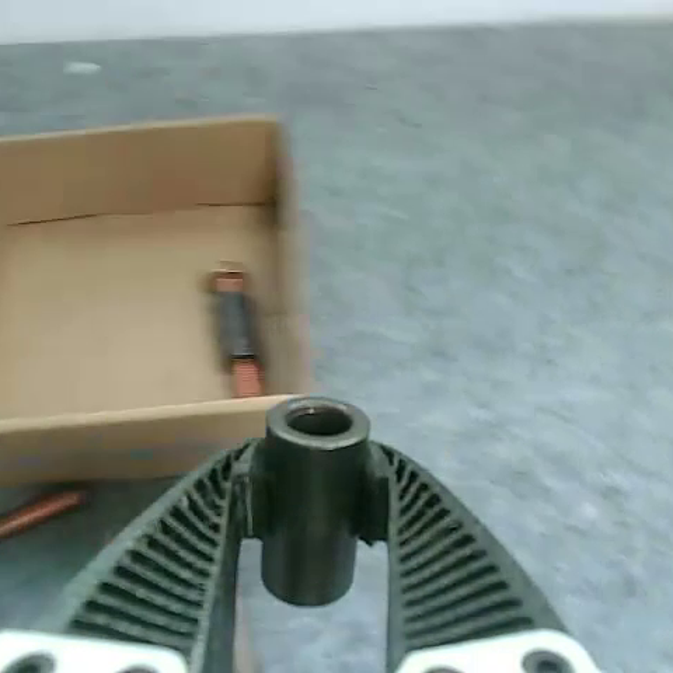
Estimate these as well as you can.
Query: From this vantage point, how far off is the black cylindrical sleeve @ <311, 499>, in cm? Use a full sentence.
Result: In this image, the depth of the black cylindrical sleeve @ <311, 499> is roughly 11.0 cm.
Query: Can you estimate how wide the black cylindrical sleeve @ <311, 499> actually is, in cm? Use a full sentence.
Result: To grasp the black cylindrical sleeve @ <311, 499>, the gripper must open about 1.7 cm.
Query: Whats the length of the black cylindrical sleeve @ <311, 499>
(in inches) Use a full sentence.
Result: Physically, the black cylindrical sleeve @ <311, 499> is about 1.5 in in length.
